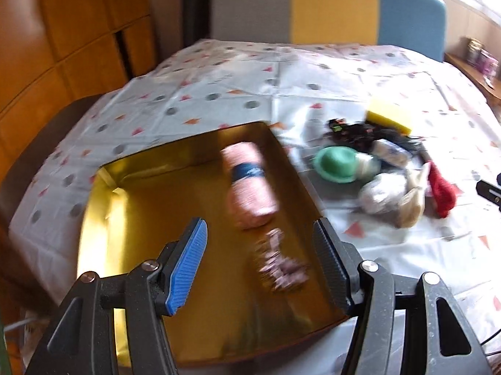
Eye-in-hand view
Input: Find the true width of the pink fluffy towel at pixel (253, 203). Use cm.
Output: 4.5 cm.
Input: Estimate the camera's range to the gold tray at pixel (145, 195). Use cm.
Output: 30.4 cm.
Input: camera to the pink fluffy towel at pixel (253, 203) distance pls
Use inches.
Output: 9.5 in.
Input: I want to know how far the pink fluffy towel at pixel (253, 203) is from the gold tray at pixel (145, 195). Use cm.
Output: 17.5 cm.
